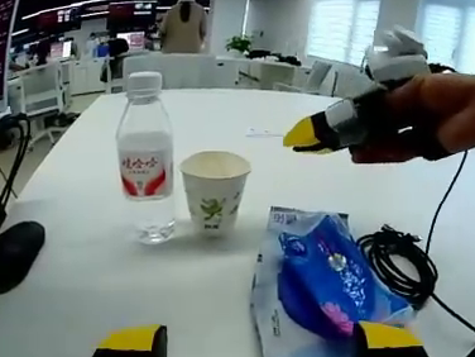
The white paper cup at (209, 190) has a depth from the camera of 254 millimeters.
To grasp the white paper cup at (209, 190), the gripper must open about 61 millimeters.
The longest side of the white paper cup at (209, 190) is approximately 91 millimeters.
